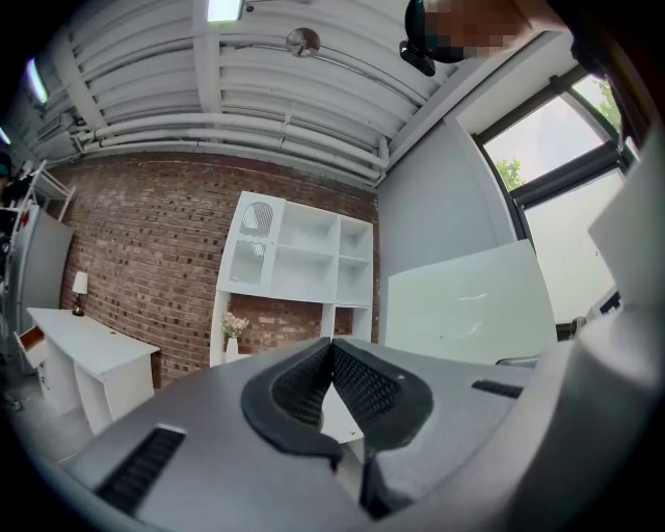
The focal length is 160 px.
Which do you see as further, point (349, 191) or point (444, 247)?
point (349, 191)

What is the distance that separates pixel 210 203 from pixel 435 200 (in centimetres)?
192.0

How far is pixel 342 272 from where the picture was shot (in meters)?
1.348

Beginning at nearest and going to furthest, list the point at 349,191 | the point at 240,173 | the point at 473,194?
the point at 473,194
the point at 240,173
the point at 349,191

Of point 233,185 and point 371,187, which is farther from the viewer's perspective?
point 371,187

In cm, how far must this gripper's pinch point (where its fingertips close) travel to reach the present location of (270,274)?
84.8

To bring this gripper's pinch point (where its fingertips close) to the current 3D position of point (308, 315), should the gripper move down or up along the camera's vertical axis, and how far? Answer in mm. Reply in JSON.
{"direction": "down", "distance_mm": 361}

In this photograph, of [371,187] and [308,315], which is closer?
[308,315]

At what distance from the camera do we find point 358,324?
1167mm

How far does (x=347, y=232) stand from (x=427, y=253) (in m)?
0.698

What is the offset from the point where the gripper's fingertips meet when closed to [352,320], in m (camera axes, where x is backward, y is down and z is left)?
(-1.155, 0.423, -0.158)

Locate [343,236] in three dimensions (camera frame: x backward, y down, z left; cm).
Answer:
(-143.9, -25.6, -9.7)

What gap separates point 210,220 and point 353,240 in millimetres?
1287

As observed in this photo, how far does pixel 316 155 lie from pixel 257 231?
95.9 cm

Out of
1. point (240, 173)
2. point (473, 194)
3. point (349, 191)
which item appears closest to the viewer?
point (473, 194)

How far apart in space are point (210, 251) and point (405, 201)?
181.8cm

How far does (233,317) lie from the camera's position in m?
0.864

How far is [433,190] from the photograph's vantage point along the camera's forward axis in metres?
1.134

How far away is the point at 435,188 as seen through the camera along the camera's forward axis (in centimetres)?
111.7

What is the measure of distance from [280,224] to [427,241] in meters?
1.122

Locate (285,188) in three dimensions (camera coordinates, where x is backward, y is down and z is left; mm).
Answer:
(-1420, -742, 468)

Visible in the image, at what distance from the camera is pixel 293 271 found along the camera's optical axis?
3.874ft

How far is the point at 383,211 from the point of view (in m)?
1.730

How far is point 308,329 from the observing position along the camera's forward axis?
1.186m

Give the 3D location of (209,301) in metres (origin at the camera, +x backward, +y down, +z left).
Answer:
(-0.969, 0.282, 0.913)

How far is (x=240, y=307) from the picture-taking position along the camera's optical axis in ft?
3.420

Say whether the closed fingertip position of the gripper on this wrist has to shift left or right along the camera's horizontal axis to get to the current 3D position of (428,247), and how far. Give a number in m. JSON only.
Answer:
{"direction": "right", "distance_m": 0.756}
